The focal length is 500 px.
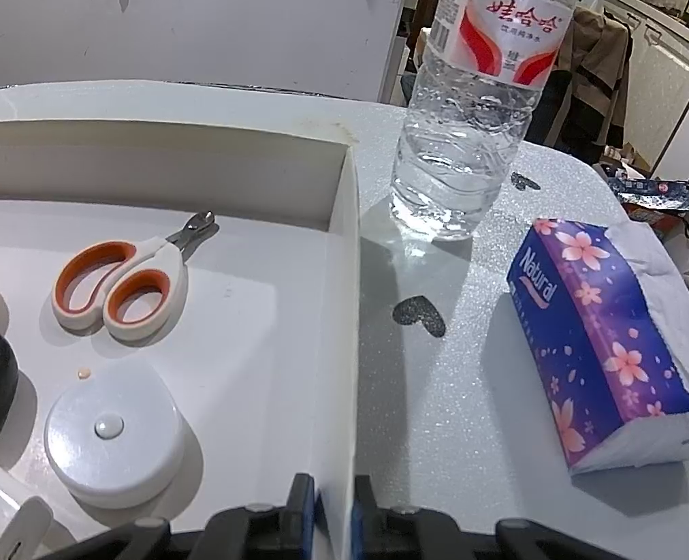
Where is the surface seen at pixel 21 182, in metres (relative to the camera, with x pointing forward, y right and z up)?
(0.260, -0.193, 0.067)

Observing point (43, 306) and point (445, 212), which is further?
point (445, 212)

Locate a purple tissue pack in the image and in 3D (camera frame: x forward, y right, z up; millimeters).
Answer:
(617, 338), at (187, 113, -20)

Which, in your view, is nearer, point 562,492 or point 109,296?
point 562,492

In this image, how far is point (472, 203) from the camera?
0.279 meters

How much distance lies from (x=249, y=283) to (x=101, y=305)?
0.235 feet

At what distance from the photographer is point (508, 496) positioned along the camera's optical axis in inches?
7.23

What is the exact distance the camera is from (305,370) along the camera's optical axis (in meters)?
0.210

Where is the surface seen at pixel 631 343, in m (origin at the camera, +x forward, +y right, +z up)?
(0.187, 0.120, -0.022)

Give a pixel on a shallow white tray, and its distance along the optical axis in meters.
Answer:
(348, 298), 0.172 meters

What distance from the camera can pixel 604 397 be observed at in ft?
0.580

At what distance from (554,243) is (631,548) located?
14.5 centimetres

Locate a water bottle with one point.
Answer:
(481,66)

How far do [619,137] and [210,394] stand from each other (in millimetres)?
1198

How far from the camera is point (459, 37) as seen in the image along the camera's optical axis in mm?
220

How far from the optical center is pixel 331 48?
3.276ft

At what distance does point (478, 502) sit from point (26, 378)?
193 millimetres

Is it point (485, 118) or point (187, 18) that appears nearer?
point (485, 118)

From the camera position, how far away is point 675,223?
1.352m

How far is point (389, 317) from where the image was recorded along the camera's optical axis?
0.245m
